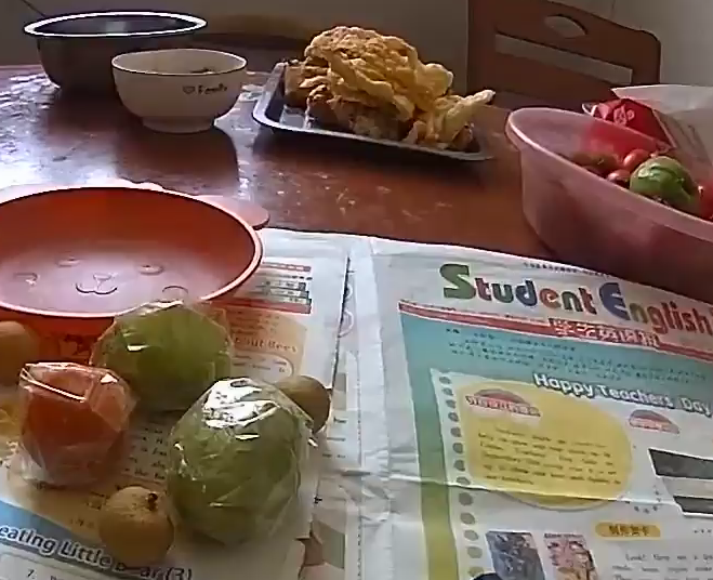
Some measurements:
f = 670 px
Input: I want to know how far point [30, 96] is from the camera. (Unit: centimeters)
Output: 62.0 centimeters
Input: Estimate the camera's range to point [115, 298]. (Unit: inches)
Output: 12.0 inches
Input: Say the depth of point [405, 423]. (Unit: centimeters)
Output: 26.7 centimeters
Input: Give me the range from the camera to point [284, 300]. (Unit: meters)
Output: 0.330 meters
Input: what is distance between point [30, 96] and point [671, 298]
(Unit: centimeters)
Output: 61.6 centimeters
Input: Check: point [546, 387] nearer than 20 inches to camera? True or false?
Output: True
